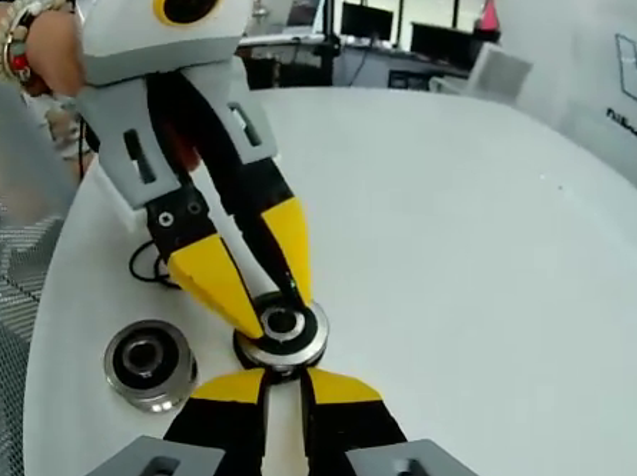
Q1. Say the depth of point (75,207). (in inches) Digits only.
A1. 8.2

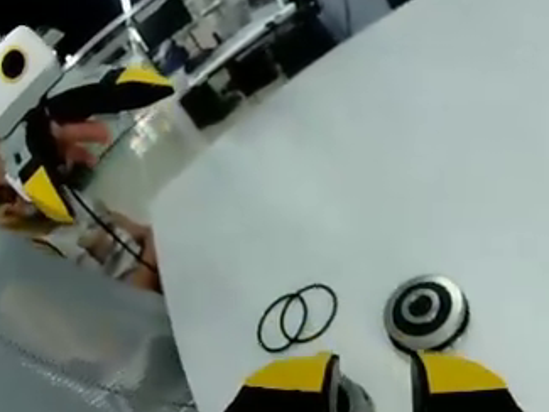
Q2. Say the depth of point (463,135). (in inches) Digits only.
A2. 10.0

